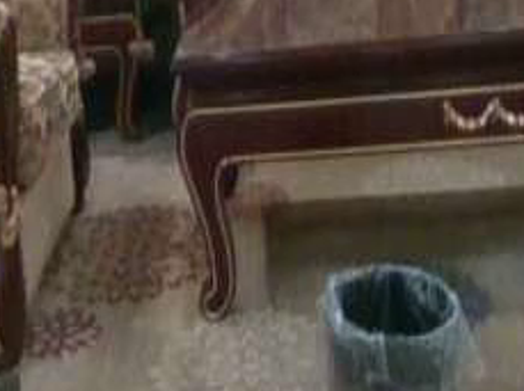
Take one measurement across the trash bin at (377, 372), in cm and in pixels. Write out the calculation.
Physical size ≈ 20.9 cm
Endpoints: (330, 375), (463, 369)
Apparent size = √((463 − 330)² + (375 − 369)²) = 133 px
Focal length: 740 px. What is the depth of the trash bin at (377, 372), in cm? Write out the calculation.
Depth = focal length × physical size ÷ apparent size = 740 × 20.9 ÷ 133 = 116.3 cm
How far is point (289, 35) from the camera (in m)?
1.817
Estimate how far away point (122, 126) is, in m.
3.055
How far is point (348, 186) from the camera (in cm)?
247.5
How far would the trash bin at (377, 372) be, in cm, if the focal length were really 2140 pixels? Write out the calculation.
Depth = focal length × physical size ÷ apparent size = 2140 × 20.9 ÷ 133 = 336.3 cm
